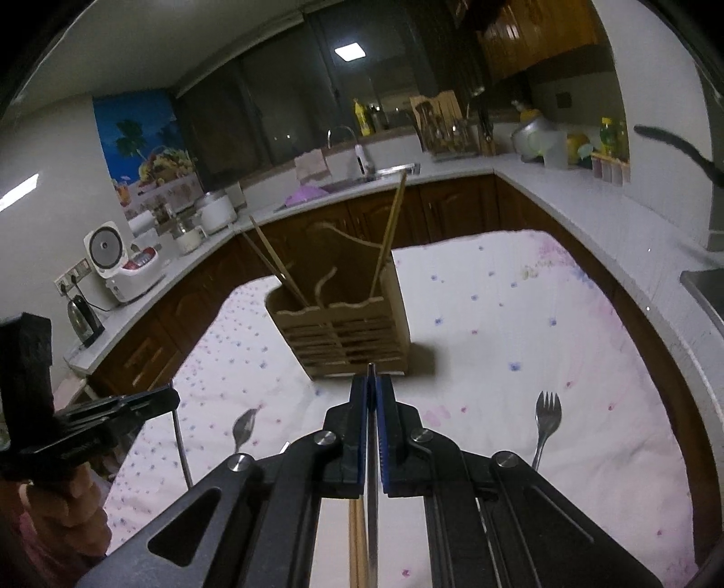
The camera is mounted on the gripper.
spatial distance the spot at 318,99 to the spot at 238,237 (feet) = 3.7
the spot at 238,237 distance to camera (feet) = 4.8
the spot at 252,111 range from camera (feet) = 5.3
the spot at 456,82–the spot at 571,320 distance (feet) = 5.9
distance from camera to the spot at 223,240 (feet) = 4.5
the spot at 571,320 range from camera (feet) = 1.0
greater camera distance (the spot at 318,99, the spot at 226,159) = spot at 226,159
